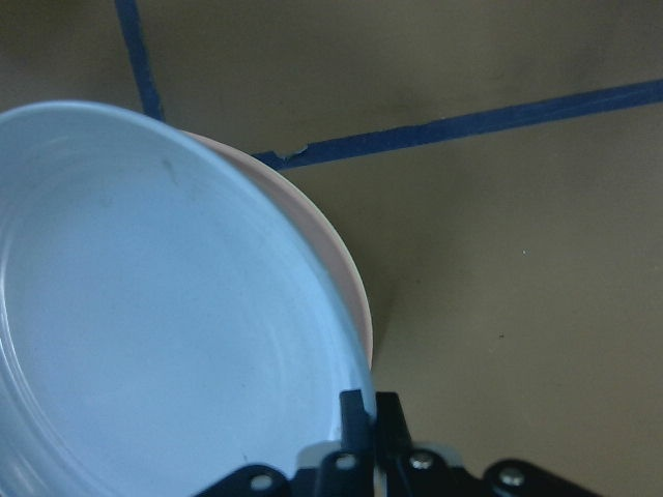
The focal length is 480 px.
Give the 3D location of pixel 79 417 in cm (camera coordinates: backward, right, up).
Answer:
(-21.1, -11.4, -7.6)

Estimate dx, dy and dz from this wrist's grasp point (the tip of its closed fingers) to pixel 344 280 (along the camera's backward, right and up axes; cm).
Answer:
(-5.0, -0.8, 4.5)

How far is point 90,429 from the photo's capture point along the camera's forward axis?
0.692ft

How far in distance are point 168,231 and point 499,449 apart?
212mm

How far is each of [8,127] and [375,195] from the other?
0.149 meters

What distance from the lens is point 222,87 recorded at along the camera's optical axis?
0.733 ft

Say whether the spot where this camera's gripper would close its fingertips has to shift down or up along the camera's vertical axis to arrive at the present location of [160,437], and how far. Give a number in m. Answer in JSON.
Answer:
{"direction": "down", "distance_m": 0.024}

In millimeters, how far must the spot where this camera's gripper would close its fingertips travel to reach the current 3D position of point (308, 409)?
34

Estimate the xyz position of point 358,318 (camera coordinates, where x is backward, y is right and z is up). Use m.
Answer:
(-0.215, 0.010, -0.033)

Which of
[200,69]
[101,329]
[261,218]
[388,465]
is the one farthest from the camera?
[200,69]

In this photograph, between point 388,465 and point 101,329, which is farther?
point 101,329

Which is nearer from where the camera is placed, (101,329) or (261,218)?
(261,218)

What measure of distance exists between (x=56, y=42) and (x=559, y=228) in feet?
0.832

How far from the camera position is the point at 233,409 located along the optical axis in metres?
0.197

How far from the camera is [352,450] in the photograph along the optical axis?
0.391 ft

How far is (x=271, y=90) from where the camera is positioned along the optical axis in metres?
0.222

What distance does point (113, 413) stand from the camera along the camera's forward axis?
0.208 metres

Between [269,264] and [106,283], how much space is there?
0.069m

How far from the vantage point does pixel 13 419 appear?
0.208 m

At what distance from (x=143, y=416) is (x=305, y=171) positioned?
5.19 inches

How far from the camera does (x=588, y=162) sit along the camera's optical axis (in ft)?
0.719

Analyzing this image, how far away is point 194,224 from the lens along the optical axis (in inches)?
7.25

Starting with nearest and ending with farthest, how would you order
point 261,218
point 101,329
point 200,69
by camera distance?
point 261,218, point 101,329, point 200,69

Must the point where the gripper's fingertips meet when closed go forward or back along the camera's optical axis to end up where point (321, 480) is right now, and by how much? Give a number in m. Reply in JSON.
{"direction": "back", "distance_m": 0.053}

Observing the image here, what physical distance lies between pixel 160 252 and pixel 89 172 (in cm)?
3.9

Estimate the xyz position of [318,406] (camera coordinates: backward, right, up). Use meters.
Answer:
(-0.182, -0.007, -0.061)

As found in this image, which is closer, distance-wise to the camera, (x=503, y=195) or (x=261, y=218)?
(x=261, y=218)
